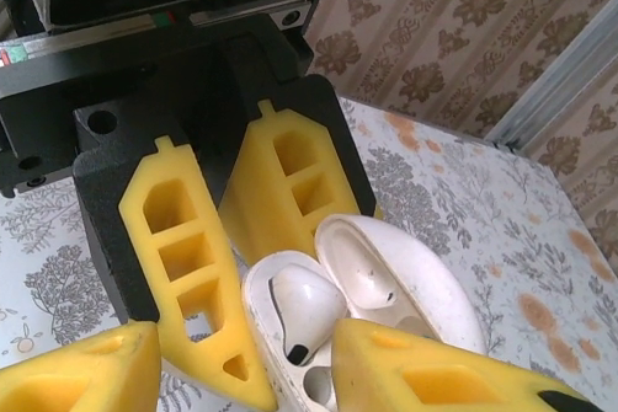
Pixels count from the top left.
the earbud - width:
0.5 inches
the earbud depth (from camera):
3.8 inches
